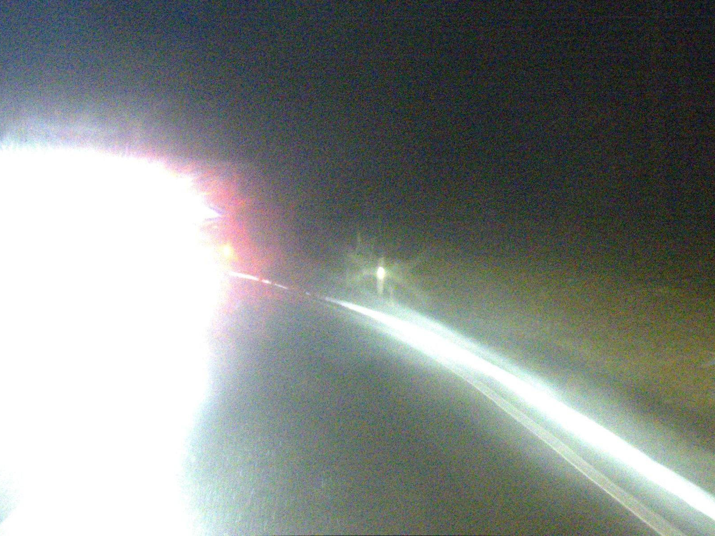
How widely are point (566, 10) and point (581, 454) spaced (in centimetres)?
2236

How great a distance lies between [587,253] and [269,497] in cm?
1975

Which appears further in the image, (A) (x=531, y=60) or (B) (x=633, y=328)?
(A) (x=531, y=60)

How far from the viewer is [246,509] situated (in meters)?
8.95

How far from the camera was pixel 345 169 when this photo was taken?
61920 millimetres

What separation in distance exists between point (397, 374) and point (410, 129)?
33.3m

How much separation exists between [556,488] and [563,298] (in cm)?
1469

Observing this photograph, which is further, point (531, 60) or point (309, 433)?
point (531, 60)

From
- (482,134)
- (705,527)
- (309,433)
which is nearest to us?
(705,527)

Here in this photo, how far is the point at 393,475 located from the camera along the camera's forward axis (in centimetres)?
1041

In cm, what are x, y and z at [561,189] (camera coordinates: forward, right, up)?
(3253, 434, 166)

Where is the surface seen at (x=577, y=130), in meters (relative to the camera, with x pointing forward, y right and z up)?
(31.75, 4.56, 2.85)

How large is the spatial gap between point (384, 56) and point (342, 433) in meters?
31.9

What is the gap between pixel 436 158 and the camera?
46.7 m

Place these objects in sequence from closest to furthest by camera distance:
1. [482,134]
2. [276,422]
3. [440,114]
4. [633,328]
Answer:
1. [276,422]
2. [633,328]
3. [482,134]
4. [440,114]

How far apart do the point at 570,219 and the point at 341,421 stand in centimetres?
2066

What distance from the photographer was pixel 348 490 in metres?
9.60

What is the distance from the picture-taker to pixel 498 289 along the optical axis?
96.6 feet

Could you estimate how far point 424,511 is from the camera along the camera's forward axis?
8710 mm

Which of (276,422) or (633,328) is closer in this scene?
(276,422)

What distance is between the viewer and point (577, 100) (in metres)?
32.2

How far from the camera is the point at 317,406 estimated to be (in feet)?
48.0

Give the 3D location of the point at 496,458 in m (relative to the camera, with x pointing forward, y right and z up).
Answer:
(11.48, 1.04, -1.42)
